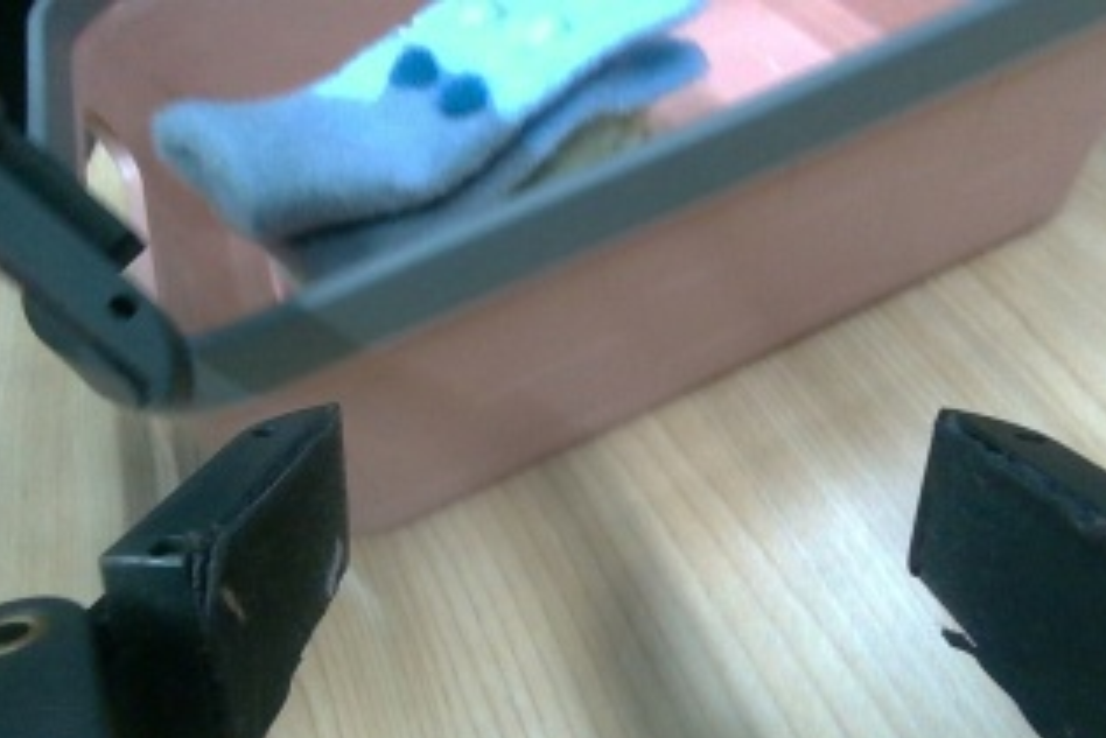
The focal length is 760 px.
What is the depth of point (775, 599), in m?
0.173
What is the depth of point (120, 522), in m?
0.219
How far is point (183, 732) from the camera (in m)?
0.065
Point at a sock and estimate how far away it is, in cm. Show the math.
Position in the image: (663, 61)
Edges: (300, 274), (699, 49)
Span in the image = sqrt((699 - 300)**2 + (274 - 49)**2) = 458 px
Real span ~ 11.0 cm
Depth = focal length * real span / span in the image = 760 * 11.0 / 458 = 18.3 cm
